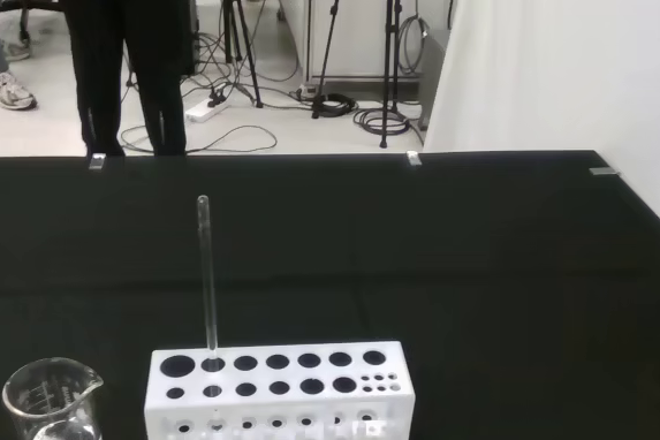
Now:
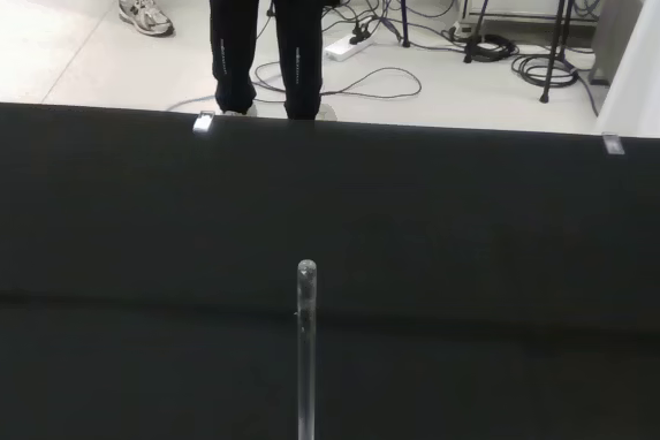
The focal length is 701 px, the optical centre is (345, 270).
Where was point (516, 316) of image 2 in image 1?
[349, 271]
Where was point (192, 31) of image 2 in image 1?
[56, 104]
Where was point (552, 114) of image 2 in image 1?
hidden
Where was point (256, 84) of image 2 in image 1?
[123, 147]
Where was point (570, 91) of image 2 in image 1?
[404, 137]
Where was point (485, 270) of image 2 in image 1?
[326, 245]
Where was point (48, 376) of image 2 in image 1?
[7, 340]
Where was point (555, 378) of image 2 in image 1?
[377, 305]
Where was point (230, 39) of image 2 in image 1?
[97, 107]
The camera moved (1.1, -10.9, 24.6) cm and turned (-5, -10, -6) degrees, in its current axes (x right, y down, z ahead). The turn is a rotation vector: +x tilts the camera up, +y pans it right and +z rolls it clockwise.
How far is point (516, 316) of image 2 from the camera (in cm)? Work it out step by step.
Match in image 1: (349, 271)
Lens distortion: small
Without the rotation = (349, 271) rotated by (5, 10, 6) degrees = (476, 216)
Parallax in y = 216 - 316 = -100 px
Pixels from centre = 216 - 270 = -54 px
Depth = (focal length × move down - pixels from centre × move ahead) / parallax = (701 × (-10.9) - (-54) × 24.6) / (-100) = (-7640.9 - (-1328.4)) / (-100) = -6312.5 / (-100) = 63.1 cm
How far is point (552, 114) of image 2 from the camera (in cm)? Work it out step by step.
Match in image 1: hidden, so can't triangulate
Estimated depth ≈ 239.9 cm
